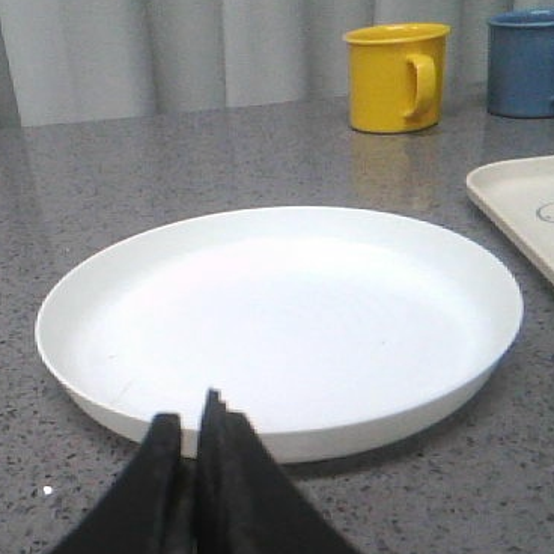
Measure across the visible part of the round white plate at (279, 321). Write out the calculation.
Real span ≈ 16.7 cm
Edges: (35, 334), (517, 334)
Span in the image = 517 − 35 = 482 px
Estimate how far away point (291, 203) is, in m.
0.44
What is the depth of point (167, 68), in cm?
68.9
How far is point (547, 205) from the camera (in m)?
0.38
